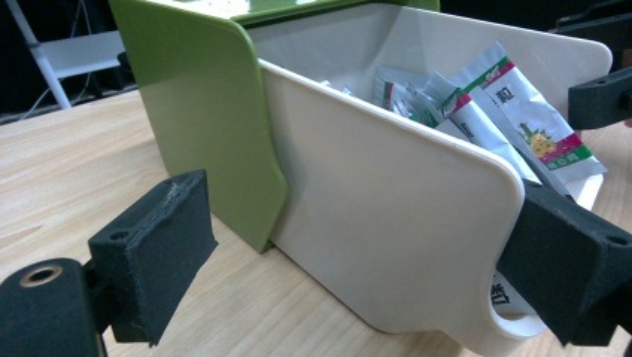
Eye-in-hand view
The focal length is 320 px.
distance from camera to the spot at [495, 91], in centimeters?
15.0 cm
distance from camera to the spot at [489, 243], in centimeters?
8.0 cm
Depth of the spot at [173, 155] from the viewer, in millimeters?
224 mm
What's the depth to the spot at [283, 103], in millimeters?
120 mm
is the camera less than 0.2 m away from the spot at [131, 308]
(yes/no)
Yes
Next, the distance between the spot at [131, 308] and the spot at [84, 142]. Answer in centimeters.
30.2 cm
